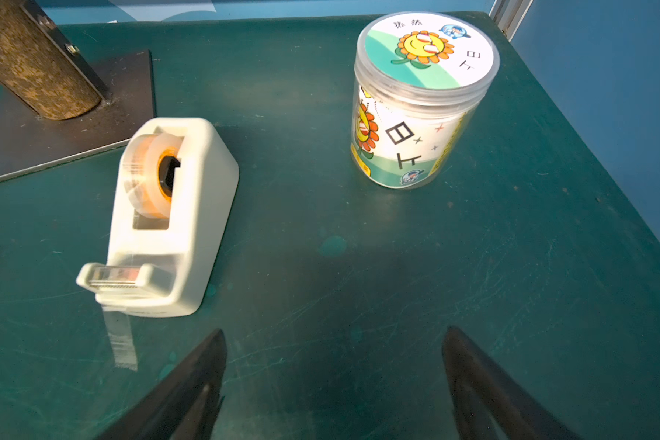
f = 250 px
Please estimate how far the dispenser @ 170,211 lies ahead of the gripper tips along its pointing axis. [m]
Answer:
Something like 0.081 metres.
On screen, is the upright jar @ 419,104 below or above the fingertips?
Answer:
The upright jar @ 419,104 appears above the fingertips in the 2D image.
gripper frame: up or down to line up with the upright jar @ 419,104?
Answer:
To aim directly at the upright jar @ 419,104, the end effector must shift, in its own frame, up.
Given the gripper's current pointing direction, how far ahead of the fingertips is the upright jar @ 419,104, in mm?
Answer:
100 millimetres from the fingertips.
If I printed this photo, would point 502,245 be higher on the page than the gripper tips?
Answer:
Yes.
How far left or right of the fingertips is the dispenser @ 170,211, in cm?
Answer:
For the dispenser @ 170,211: 10.3 centimetres to the left.
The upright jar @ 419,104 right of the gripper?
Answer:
Yes
